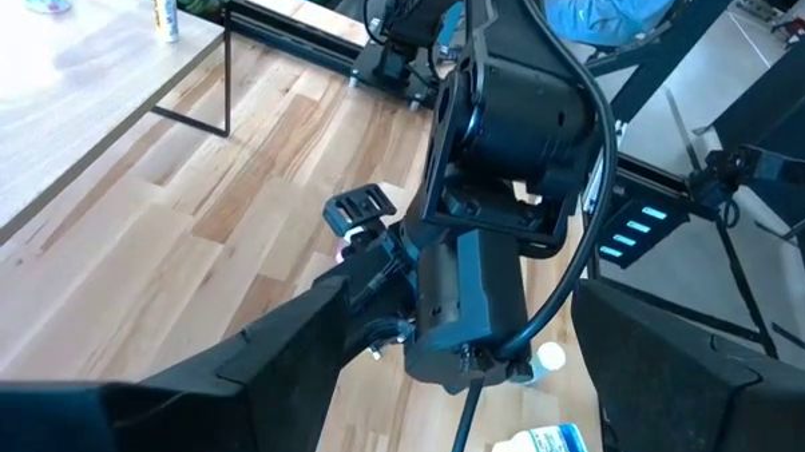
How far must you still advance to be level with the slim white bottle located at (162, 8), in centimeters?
33.2
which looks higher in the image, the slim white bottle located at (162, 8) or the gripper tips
the slim white bottle located at (162, 8)
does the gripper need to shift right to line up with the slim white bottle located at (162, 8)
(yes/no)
no
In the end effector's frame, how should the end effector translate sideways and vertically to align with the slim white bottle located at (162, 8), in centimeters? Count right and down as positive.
(-25.3, -10.6)
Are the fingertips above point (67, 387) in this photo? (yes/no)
yes
